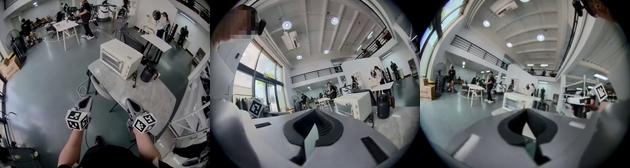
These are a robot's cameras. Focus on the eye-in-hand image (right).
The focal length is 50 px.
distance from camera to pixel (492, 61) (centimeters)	395.2
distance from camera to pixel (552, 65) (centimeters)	755.1
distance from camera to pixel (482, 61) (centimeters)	294.5
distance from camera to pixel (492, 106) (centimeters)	193.3
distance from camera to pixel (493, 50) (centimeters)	366.5
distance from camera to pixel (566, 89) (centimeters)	595.5
